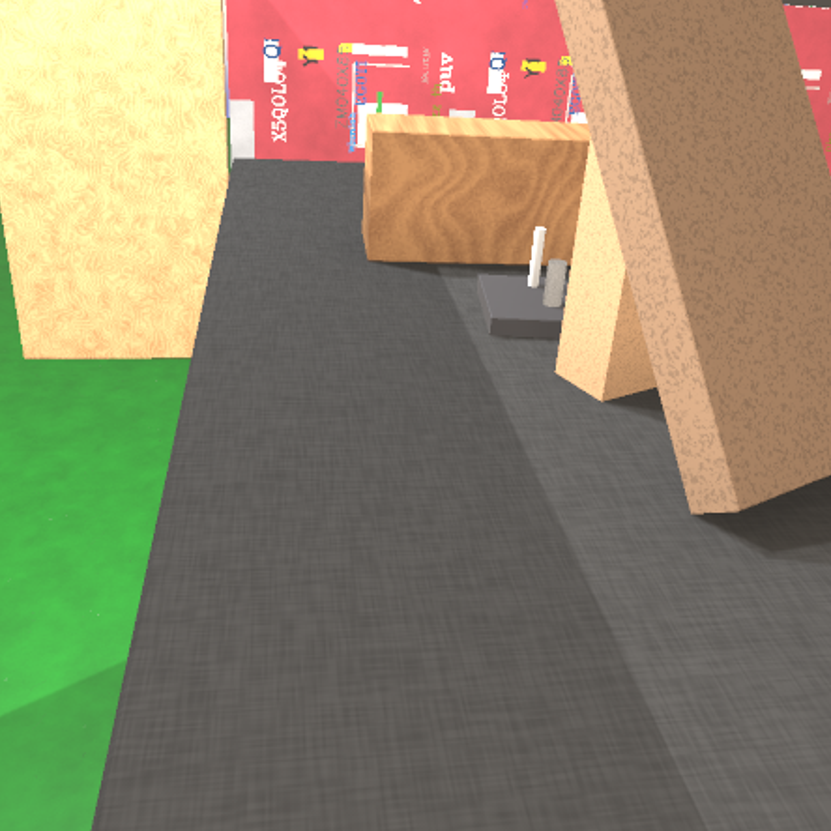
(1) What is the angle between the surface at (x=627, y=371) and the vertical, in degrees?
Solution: 0
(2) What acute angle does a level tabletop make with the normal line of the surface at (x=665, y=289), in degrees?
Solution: 0
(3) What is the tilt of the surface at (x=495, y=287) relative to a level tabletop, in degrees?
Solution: 1
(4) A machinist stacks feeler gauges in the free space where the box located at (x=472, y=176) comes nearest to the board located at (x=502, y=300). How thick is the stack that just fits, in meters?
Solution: 0.05
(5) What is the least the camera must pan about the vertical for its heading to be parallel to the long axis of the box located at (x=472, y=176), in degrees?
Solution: 82
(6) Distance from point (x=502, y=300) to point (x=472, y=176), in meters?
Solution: 0.10
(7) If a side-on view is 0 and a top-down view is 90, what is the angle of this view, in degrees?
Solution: 29
